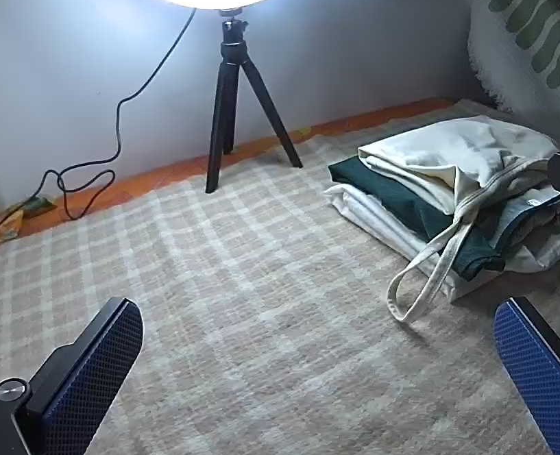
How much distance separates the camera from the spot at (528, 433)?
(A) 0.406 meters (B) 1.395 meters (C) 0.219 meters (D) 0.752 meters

C

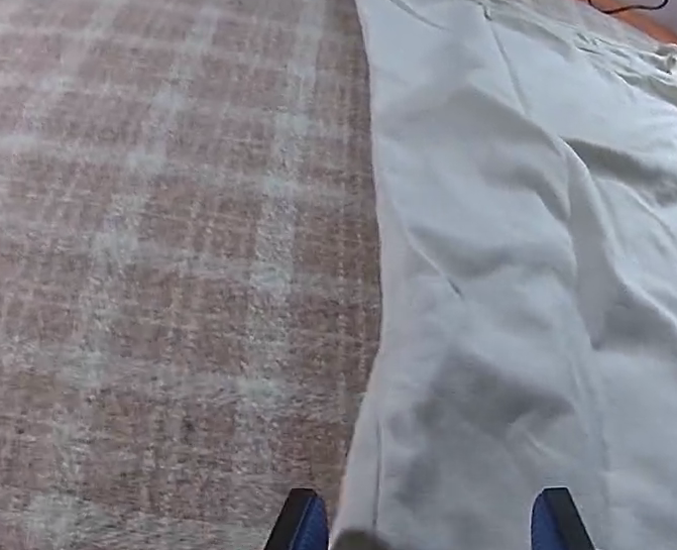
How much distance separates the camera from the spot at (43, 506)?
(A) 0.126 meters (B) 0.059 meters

A

